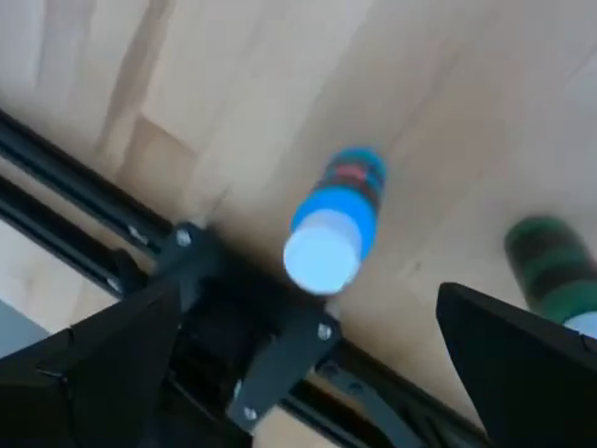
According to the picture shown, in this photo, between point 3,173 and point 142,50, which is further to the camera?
point 3,173

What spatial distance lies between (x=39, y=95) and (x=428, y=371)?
0.324 metres

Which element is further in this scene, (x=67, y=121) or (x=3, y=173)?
(x=3, y=173)

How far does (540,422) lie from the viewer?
0.074 metres

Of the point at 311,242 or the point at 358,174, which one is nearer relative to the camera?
the point at 311,242

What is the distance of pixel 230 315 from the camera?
0.780 ft

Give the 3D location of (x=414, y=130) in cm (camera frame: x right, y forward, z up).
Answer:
(6.0, 21.4, 4.9)

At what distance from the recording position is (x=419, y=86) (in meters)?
0.205

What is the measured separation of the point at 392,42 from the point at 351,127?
0.149 ft

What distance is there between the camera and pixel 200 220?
10.66 inches

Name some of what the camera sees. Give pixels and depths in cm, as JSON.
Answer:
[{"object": "blue bottle", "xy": [335, 223], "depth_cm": 15.0}, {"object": "green bottle", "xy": [571, 276], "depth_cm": 16.8}]

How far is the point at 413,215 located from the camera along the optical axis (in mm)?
234

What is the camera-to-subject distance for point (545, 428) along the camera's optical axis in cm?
7.3

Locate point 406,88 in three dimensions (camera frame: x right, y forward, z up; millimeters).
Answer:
(54, 207, 68)

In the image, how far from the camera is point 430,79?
0.665 ft

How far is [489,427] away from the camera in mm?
88

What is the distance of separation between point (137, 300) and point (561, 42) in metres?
0.204

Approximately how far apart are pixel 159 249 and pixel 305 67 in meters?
0.151
